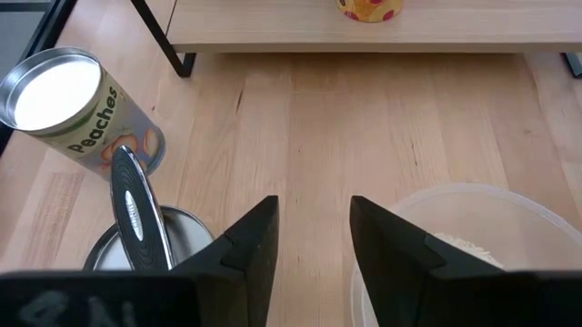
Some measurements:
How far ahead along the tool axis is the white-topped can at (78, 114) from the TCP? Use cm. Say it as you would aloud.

Nine centimetres.

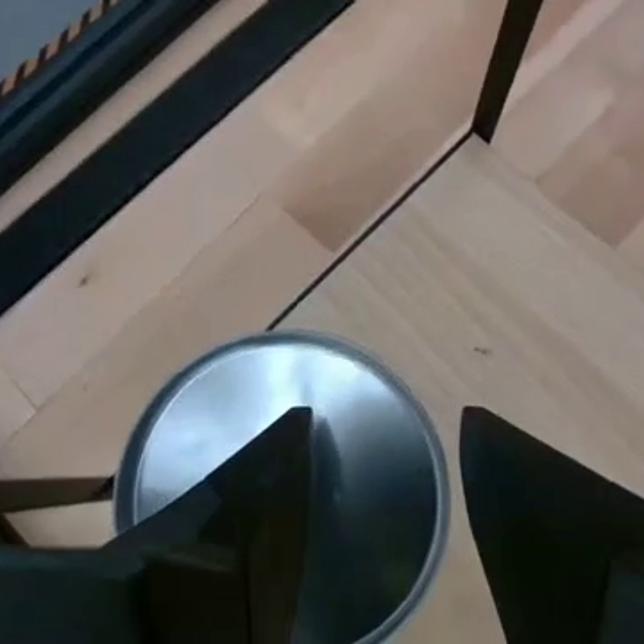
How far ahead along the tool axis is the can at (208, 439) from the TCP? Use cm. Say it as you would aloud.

One centimetre.

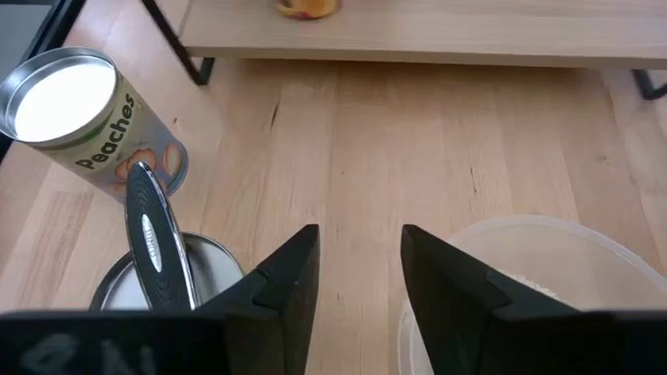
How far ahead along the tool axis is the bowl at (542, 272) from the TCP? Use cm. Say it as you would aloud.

Nine centimetres.

